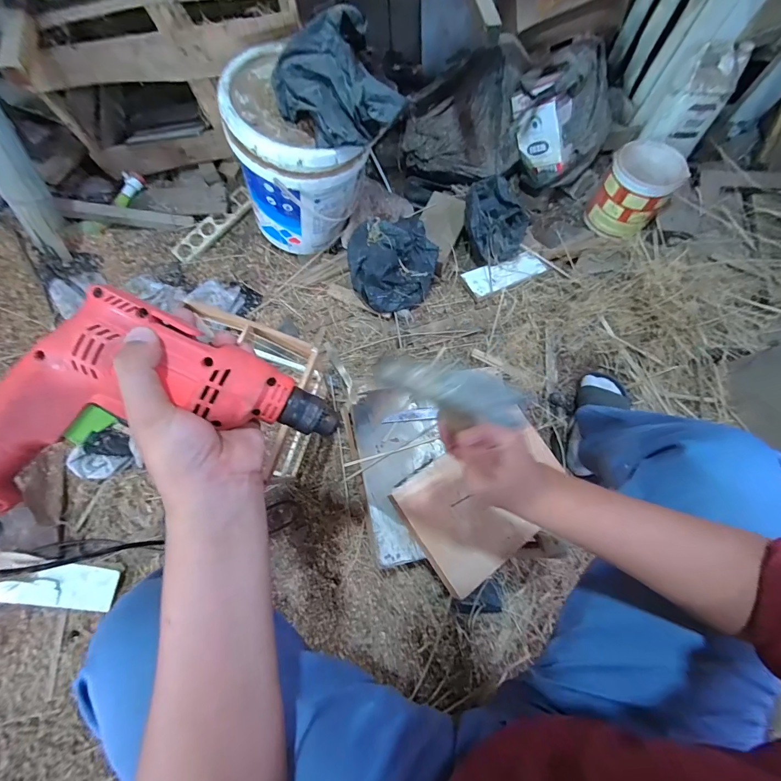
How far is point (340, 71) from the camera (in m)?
0.610
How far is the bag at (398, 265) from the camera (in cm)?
94.8
